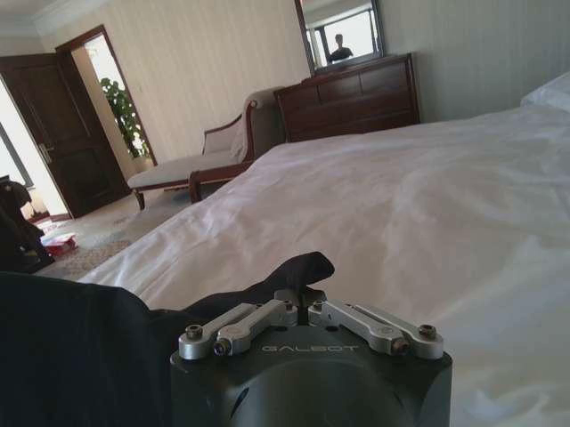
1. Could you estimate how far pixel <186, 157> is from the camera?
414.1 cm
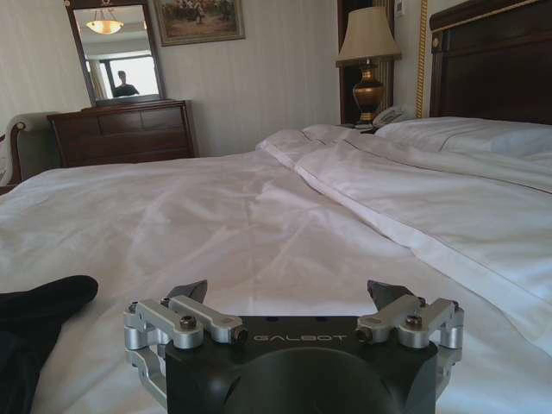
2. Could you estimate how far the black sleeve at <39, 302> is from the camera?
49.1 cm
